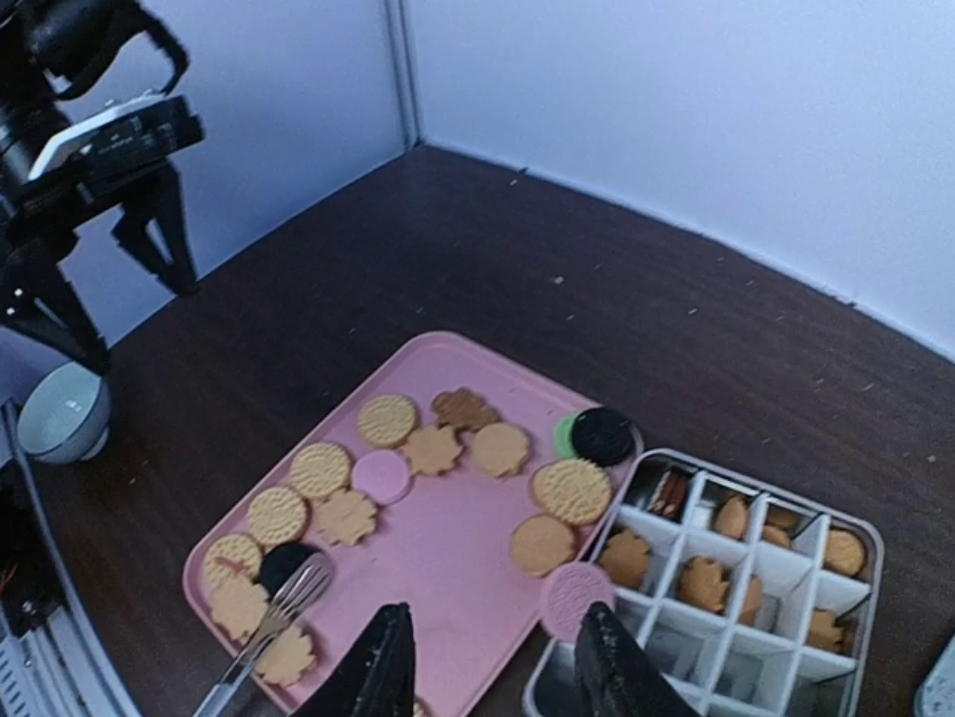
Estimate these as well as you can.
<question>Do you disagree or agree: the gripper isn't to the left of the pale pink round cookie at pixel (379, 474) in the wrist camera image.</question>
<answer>Agree</answer>
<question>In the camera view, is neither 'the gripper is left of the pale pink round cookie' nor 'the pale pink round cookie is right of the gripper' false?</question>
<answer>No</answer>
